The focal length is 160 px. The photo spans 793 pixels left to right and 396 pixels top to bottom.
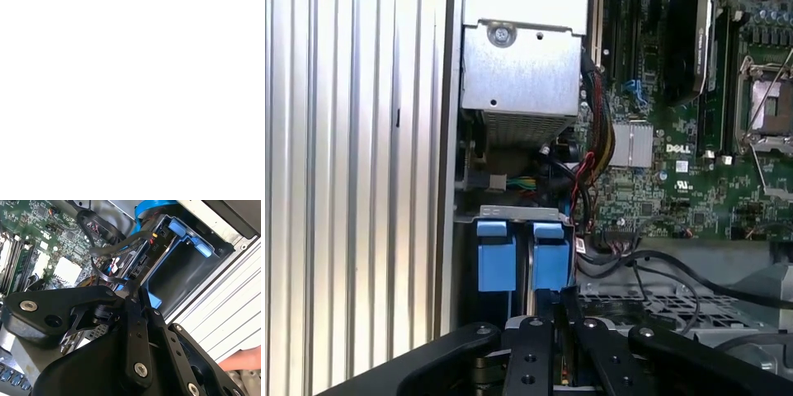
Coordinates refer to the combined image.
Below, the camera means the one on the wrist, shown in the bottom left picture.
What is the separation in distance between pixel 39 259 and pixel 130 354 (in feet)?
1.05

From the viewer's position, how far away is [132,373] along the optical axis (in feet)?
0.20

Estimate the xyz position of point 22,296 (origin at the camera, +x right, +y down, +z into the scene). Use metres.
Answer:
(-0.050, 0.000, 0.074)

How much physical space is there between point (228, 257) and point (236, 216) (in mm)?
34

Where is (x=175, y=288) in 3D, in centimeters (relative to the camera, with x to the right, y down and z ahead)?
(6.0, -1.1, 21.2)

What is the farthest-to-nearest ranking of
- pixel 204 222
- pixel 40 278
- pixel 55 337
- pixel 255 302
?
pixel 255 302 > pixel 40 278 > pixel 204 222 > pixel 55 337

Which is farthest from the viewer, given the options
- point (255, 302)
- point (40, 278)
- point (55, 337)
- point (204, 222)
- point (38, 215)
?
point (255, 302)

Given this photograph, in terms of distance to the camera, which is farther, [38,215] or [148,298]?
[38,215]

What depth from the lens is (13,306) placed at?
0.220ft

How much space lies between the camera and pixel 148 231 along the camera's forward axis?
0.15m

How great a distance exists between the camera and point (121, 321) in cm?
10.1

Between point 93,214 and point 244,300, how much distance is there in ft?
1.11

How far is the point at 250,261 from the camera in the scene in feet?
0.97

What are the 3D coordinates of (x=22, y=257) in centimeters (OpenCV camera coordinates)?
(-19.9, -7.3, 29.7)

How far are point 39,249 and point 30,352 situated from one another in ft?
0.98

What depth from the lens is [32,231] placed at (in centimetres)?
29.3

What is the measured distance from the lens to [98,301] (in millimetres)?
101

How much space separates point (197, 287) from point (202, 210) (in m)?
0.07

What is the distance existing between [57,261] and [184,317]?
0.973 feet

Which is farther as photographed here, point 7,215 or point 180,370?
point 7,215

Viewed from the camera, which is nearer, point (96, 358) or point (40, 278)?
point (96, 358)

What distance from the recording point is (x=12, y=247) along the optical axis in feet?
0.99

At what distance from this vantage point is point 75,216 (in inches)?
11.05
